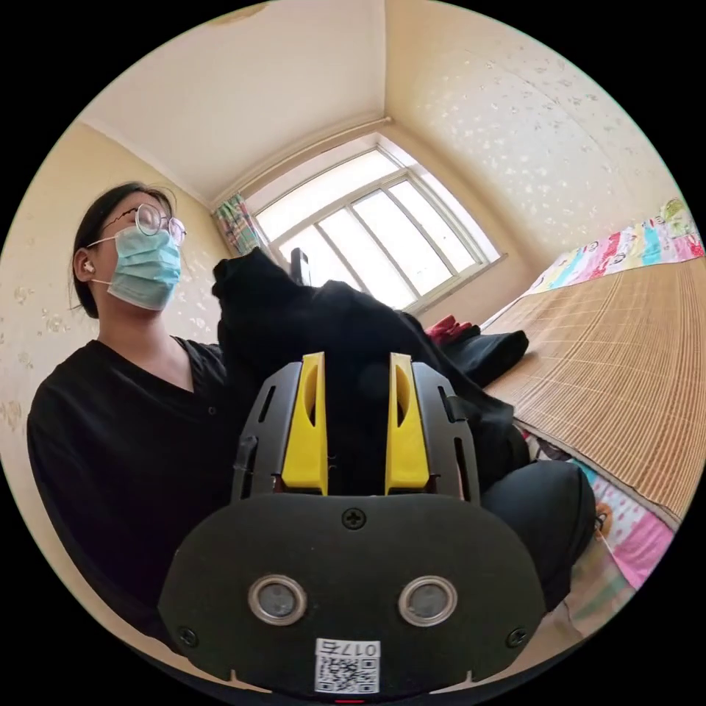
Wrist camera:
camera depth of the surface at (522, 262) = 1.39 metres.
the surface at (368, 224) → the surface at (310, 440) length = 2.15 metres.
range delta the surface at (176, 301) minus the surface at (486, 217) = -0.70 metres.
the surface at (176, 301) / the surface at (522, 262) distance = 2.55 metres.
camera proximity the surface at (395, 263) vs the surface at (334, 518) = The surface at (334, 518).
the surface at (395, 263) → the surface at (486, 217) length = 1.04 metres.
